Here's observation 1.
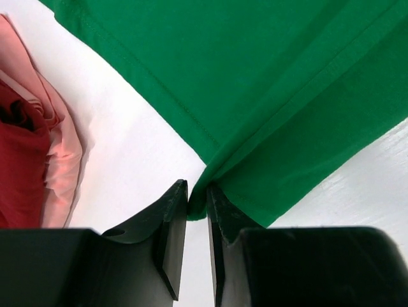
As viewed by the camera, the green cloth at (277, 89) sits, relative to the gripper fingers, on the right.
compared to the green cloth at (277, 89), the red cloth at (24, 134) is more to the left in this shot.
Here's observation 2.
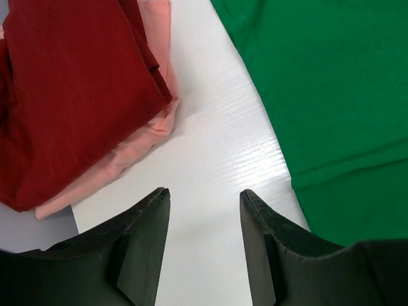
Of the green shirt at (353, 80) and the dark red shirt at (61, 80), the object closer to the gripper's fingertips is the green shirt.
